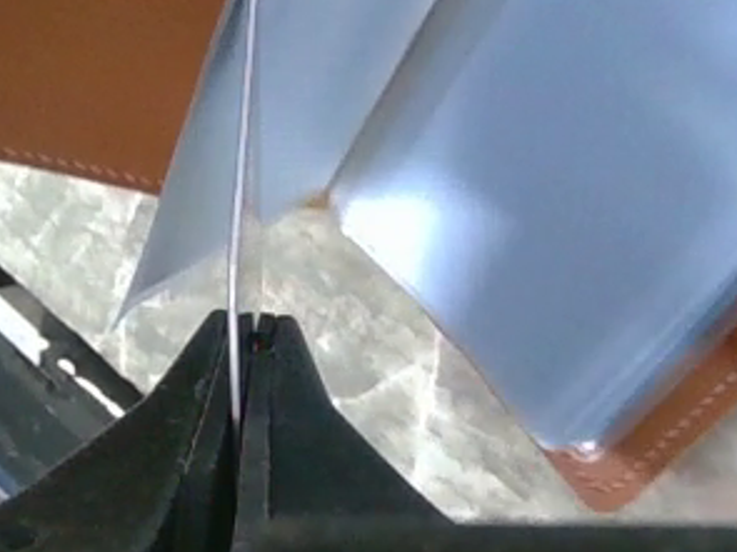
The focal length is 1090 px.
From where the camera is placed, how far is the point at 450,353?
214mm

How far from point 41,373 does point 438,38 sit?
18.4cm

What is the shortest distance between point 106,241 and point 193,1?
0.12m

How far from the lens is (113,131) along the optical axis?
17.0 cm

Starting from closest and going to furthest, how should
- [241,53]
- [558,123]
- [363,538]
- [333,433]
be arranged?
[363,538] < [333,433] < [241,53] < [558,123]

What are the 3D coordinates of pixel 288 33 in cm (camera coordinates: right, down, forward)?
(-1.1, -3.3, 14.4)

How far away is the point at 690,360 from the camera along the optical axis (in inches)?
6.53

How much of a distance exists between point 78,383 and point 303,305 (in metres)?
0.09

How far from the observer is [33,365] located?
305mm

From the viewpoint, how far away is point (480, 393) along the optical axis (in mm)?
214

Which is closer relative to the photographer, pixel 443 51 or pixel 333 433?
pixel 333 433

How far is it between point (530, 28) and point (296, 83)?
3.6cm

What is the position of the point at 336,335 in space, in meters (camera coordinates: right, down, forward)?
(-0.007, 0.012, 0.231)

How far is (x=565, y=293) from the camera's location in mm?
170

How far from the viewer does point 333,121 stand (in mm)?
168

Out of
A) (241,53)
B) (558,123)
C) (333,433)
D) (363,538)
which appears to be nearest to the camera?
(363,538)

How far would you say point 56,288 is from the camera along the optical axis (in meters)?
0.29

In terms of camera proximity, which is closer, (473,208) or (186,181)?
(186,181)

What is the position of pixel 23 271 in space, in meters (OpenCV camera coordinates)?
(-0.095, -0.001, 0.293)

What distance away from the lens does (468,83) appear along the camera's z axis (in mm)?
167

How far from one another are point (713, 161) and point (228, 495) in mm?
94

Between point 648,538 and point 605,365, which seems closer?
point 648,538
